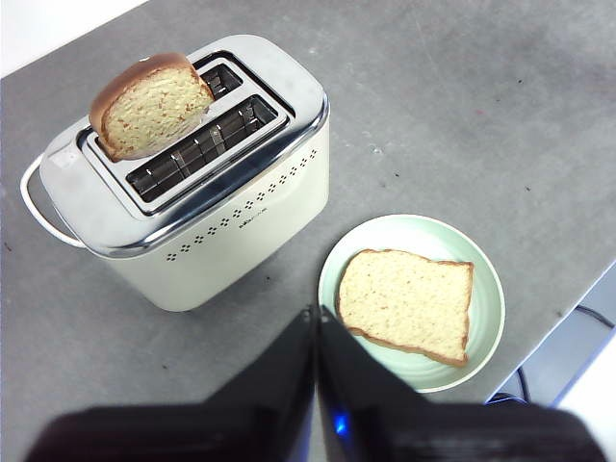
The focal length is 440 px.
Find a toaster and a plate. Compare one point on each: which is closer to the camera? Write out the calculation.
Toaster: pixel (221, 192), depth ≈ 35.7 cm
Plate: pixel (413, 225), depth ≈ 52.9 cm
Depths: 35.7 < 52.9
Closer: toaster
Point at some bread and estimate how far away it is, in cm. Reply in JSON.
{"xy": [409, 302], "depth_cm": 48.9}
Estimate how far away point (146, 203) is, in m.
0.358
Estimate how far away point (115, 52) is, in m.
0.696
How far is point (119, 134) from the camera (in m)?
0.378
